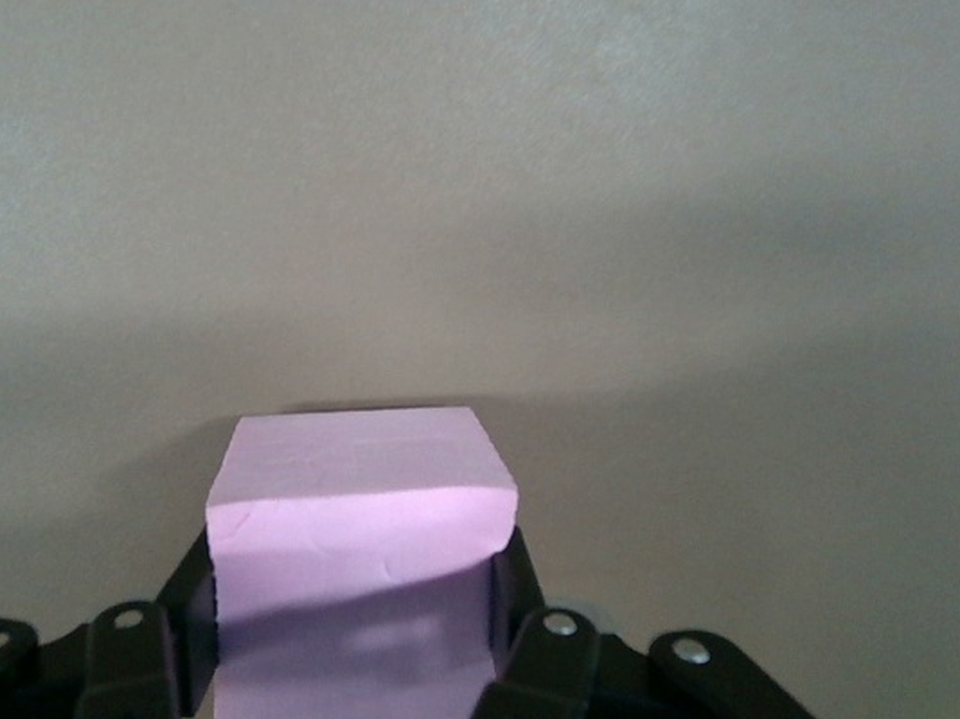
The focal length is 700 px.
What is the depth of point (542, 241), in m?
0.201
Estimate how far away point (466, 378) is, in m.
0.206
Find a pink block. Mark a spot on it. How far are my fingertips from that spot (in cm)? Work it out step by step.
Where the fingertips would meet: at (362, 578), depth ≈ 16.4 cm
Pink block: at (358, 523), depth ≈ 13.6 cm
Forward = object depth − fingertip depth = 13.6 − 16.4 = -2.8 cm
Right of the fingertips ≈ 0.1 cm
Down from the fingertips ≈ -2.2 cm
Straight-line distance = √(forward² + right² + down²) = √((-2.8)² + 0.1² + (-2.2)²) = 3.6 cm
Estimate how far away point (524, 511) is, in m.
0.215
